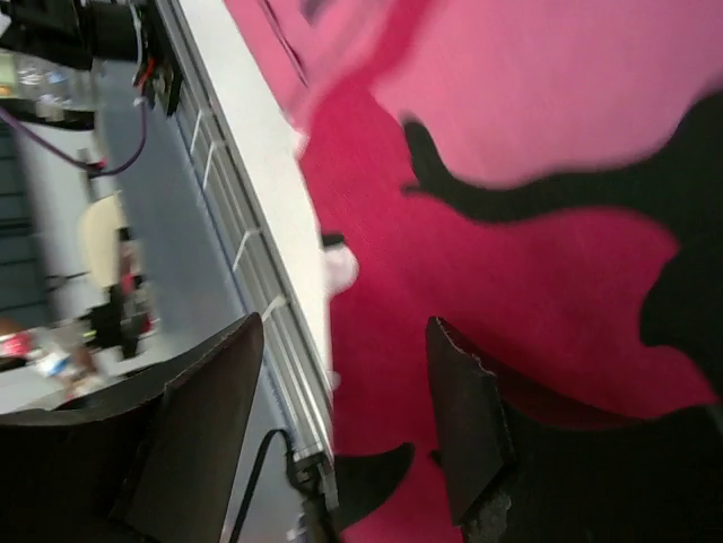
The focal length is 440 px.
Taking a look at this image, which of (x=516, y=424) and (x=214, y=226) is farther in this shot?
(x=214, y=226)

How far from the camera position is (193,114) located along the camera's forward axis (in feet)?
1.53

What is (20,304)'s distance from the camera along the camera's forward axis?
190.5cm

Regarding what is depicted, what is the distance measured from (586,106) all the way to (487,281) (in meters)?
0.06

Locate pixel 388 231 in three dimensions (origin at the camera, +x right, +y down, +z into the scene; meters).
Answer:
(0.010, -0.018, 0.171)

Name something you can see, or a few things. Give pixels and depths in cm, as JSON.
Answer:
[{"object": "cloth", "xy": [542, 170], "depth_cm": 11.9}]

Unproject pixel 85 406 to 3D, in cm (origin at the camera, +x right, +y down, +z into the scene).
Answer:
(-4.7, 2.2, 7.4)

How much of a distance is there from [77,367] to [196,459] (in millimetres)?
1093

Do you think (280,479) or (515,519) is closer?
(515,519)

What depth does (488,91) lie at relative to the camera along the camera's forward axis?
0.416 feet

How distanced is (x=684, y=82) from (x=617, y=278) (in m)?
0.04

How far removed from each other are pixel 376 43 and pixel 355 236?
7.2 centimetres

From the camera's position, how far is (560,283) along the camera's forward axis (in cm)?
12.2

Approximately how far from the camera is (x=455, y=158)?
141 mm

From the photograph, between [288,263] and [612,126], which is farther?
[288,263]

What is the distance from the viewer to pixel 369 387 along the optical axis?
0.18 metres

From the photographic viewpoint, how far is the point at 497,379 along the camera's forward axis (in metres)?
0.09

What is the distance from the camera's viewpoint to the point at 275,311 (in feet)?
1.28
